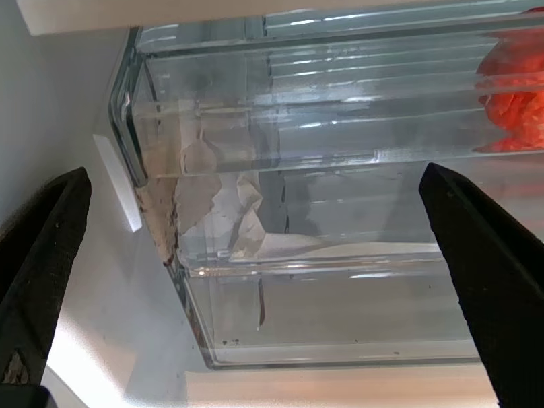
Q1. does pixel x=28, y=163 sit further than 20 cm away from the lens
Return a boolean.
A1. false

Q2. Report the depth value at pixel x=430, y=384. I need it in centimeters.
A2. 19.3

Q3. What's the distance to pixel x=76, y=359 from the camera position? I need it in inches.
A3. 5.4

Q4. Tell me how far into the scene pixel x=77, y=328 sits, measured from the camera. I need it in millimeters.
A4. 130

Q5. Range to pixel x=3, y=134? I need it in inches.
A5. 3.7

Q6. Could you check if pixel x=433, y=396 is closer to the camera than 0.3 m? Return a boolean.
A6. true

